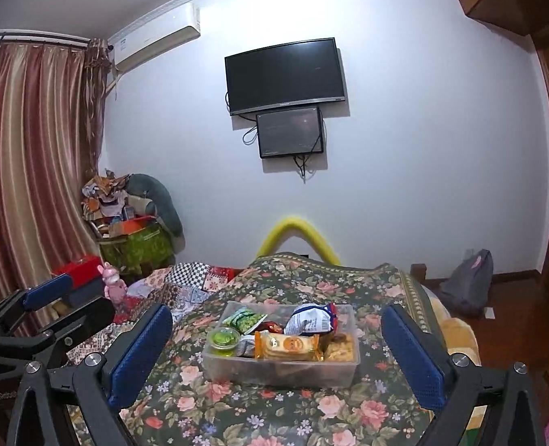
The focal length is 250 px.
Between the spot at pixel column 473, row 269 and the spot at pixel column 207, row 71, the one more in the foreground is the spot at pixel column 473, row 269.
Between the spot at pixel column 143, row 162 and the spot at pixel column 71, row 324, the one more in the foreground is the spot at pixel column 71, row 324.
Between the spot at pixel column 120, row 187 and the spot at pixel column 433, row 279, the one more in the foreground is the spot at pixel column 433, row 279.
The distance between the lens and the spot at pixel column 367, row 250 is 1.6 meters.
A string stretched from the spot at pixel column 473, row 269 to the spot at pixel column 143, row 162 would measure 2.5 meters.
